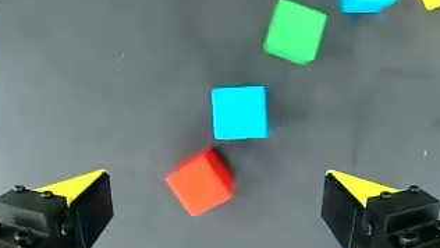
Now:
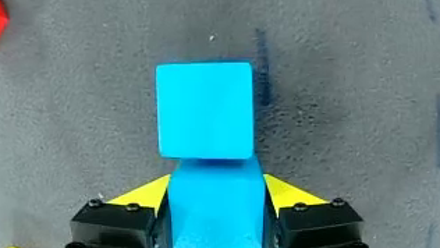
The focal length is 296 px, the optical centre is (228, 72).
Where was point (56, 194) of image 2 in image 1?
out of view
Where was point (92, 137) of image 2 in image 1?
out of view
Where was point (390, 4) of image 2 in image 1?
out of view
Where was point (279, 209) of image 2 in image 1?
on the gripper
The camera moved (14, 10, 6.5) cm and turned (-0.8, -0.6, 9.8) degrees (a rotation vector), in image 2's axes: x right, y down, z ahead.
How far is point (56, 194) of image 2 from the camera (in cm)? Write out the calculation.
Same point in image 1: out of view, so can't triangulate
Depth by eye ≈ 12.4 cm
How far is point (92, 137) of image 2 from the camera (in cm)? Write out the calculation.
Same point in image 1: out of view, so can't triangulate
Depth by eye ≈ 12.2 cm
